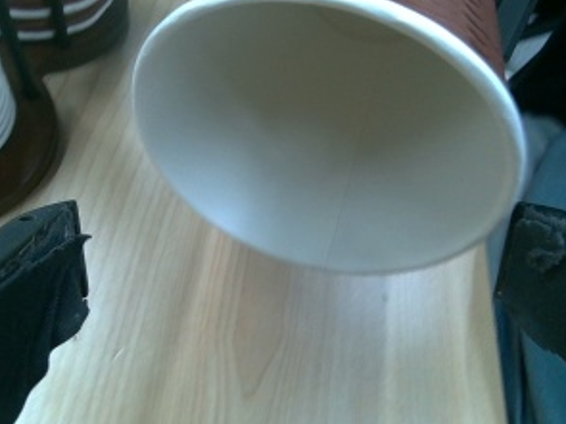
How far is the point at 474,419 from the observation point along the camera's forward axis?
203mm

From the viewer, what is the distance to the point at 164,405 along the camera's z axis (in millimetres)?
166

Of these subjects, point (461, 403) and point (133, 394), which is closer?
point (133, 394)

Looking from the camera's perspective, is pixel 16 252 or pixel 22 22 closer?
pixel 16 252

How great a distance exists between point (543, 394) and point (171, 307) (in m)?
0.171

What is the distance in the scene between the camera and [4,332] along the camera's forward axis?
0.203 feet

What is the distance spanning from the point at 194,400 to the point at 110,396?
1.34 inches

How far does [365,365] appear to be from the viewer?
19.9cm

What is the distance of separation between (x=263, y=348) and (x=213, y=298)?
0.032 meters

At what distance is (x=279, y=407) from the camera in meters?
0.179

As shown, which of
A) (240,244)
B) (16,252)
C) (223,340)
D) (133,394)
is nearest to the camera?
(16,252)

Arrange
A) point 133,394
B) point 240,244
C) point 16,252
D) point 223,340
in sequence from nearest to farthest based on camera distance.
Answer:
point 16,252 → point 133,394 → point 223,340 → point 240,244

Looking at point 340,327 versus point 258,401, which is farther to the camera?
point 340,327

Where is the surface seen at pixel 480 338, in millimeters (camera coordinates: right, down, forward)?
(101, 65, 224)

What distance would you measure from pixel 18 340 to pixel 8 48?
158mm

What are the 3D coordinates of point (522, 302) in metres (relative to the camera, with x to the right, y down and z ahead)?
(0.040, 0.015, 0.073)

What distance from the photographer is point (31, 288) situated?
68 millimetres

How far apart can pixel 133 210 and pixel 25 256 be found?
0.136 metres

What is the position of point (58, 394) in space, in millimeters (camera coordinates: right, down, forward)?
(-89, 72, 157)

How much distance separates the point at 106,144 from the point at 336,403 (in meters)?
0.169

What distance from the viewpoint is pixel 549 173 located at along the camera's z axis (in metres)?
0.263

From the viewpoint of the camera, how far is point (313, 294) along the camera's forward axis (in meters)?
0.208

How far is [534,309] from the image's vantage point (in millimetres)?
71
